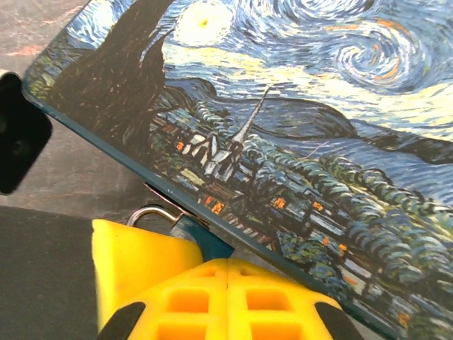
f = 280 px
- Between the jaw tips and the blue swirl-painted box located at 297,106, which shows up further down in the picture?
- In the picture, the jaw tips appear further down.
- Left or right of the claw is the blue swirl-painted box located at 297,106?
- The answer is right.
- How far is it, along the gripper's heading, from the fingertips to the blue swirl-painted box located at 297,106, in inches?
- It's 0.8 in.
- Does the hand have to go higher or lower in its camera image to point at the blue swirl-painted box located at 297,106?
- Up, in the image.
